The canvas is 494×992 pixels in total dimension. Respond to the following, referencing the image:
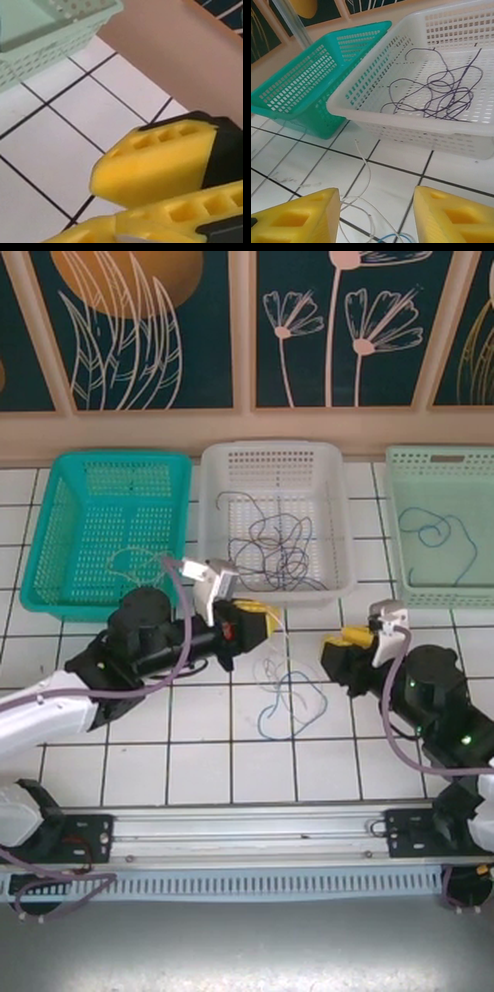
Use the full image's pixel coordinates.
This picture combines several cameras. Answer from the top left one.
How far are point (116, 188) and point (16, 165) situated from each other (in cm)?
22.6

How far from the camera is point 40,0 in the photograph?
63.0 centimetres

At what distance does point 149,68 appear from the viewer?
725 millimetres

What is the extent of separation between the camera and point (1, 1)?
59.2cm

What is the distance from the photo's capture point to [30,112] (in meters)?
0.488

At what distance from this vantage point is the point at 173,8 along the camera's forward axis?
675 mm

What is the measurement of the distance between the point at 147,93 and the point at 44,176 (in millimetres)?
239

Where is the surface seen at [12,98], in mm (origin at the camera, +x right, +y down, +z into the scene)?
(-112, -24, 488)

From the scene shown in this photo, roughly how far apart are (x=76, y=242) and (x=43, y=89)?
1.486 ft

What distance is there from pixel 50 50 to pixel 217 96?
0.300 m

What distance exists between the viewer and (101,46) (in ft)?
2.152

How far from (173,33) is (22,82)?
0.270m

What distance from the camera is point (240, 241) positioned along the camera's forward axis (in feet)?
0.556

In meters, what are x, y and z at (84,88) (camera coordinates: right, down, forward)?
(-0.045, -0.041, 0.567)

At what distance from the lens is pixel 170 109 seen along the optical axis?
0.641 metres

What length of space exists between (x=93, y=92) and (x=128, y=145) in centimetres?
34.8

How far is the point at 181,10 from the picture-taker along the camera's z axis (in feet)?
2.201

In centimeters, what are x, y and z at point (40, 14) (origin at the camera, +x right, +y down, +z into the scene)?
(-10.9, -14.3, 62.2)
